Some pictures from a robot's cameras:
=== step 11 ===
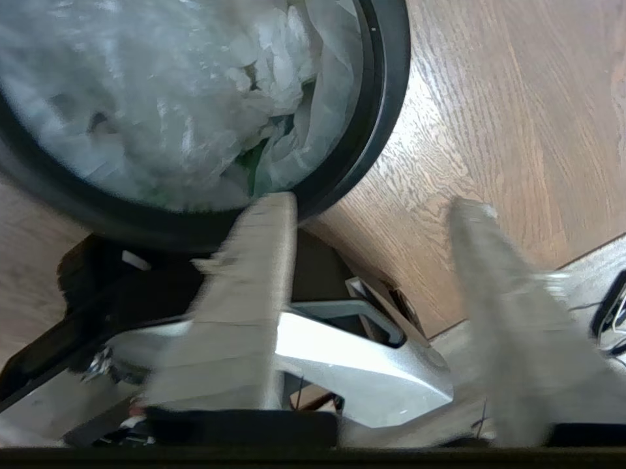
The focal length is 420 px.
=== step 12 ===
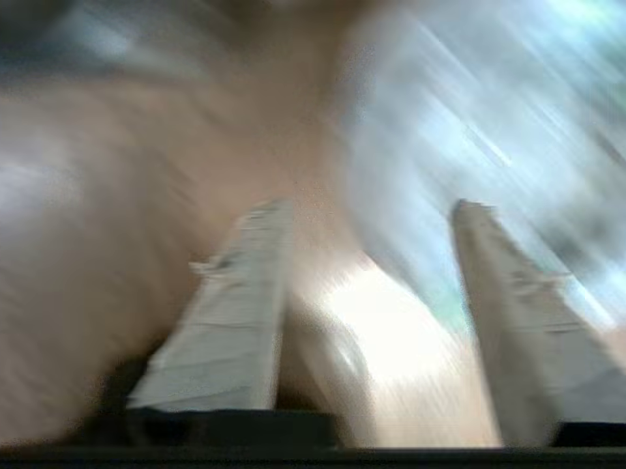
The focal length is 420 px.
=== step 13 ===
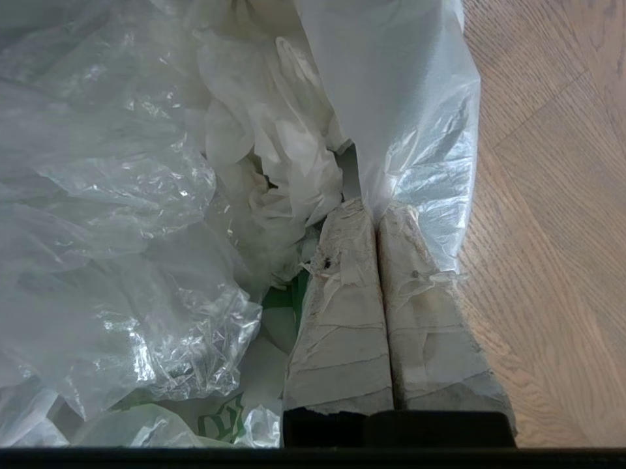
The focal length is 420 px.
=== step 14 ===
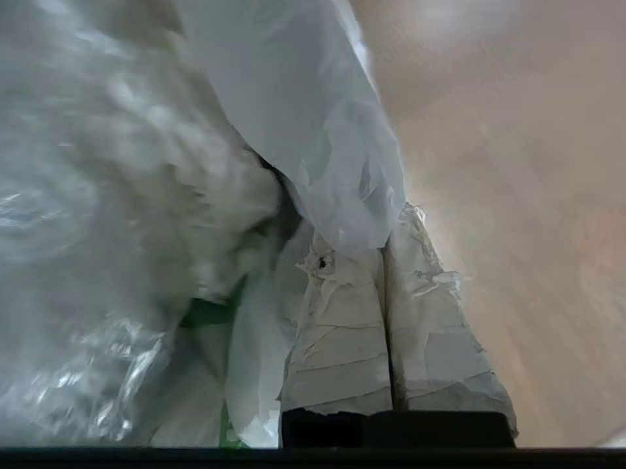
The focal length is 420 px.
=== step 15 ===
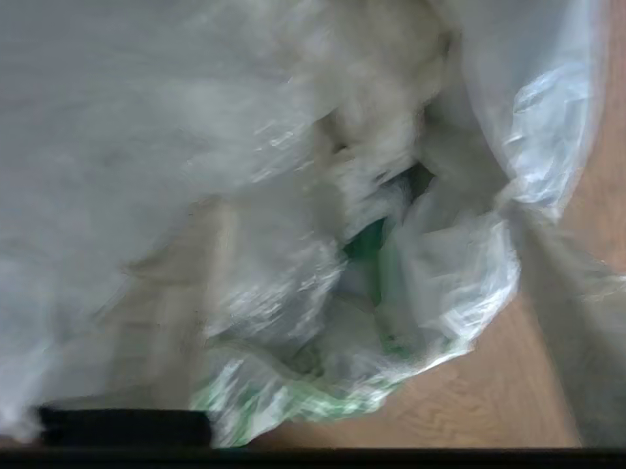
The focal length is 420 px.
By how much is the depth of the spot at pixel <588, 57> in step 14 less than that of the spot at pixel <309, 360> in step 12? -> 0.216 metres.
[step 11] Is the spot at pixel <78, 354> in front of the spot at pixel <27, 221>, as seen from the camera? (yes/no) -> Yes.
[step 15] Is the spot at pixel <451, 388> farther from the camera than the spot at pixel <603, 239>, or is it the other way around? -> The spot at pixel <451, 388>.
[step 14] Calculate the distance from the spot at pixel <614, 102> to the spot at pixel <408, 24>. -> Approx. 0.268 metres.
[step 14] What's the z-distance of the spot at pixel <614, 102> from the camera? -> Approx. 0.462 metres.
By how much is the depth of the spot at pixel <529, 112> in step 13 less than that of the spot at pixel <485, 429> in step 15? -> 0.231 metres.
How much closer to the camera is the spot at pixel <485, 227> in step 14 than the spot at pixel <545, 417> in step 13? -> 0.163 metres.
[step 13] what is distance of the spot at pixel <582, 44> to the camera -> Approx. 0.406 metres.
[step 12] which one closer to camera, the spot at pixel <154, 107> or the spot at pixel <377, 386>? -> The spot at pixel <154, 107>.
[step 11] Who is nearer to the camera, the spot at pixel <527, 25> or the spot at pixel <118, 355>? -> The spot at pixel <118, 355>.
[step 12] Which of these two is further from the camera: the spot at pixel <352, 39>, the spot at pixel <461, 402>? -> The spot at pixel <461, 402>.
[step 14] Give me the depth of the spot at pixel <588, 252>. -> Approx. 0.559 metres.
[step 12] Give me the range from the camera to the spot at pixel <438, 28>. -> Approx. 0.460 metres.
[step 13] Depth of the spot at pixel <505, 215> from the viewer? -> Approx. 0.484 metres.
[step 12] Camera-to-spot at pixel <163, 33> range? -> Approx. 0.488 metres.
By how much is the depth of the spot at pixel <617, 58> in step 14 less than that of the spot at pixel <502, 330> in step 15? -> 0.126 metres.
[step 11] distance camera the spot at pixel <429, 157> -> Approx. 0.659 metres.
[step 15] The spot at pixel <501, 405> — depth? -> Approx. 0.639 metres.
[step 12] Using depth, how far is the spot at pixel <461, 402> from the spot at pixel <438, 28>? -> Approx. 0.552 metres.
